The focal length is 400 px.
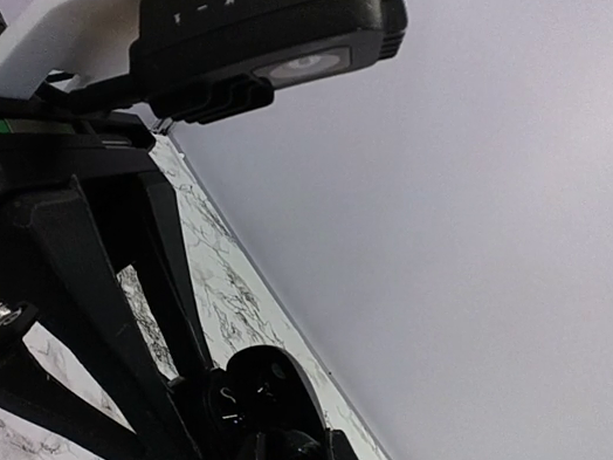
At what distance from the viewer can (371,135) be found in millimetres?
697

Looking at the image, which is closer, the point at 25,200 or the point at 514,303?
the point at 25,200

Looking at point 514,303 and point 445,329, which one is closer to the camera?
point 514,303

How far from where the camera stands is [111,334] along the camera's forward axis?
7.5 centimetres

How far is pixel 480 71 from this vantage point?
0.613m

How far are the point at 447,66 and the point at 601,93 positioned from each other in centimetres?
27.7

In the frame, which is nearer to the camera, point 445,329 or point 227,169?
point 445,329

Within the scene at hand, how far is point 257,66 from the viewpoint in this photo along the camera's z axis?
2.80 inches

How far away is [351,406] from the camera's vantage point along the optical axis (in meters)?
0.687

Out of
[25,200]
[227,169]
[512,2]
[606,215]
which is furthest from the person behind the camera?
[227,169]

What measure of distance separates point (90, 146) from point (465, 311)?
0.648m

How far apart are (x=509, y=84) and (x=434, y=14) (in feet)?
0.618

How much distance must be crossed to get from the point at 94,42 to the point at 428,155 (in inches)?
25.19

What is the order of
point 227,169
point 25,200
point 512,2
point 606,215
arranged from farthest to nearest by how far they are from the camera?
point 227,169 > point 512,2 > point 606,215 > point 25,200

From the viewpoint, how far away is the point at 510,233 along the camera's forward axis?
0.600m

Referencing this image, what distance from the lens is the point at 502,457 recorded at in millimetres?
592

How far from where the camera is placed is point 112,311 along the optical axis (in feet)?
0.252

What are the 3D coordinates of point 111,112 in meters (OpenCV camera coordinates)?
(-0.063, -0.039, 0.117)

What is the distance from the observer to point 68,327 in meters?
0.070

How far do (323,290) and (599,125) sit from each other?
573 mm

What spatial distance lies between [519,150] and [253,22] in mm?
646

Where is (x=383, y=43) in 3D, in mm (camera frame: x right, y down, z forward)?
(15, -37, 74)

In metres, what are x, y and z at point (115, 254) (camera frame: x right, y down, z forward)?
(-0.056, 0.007, 0.109)
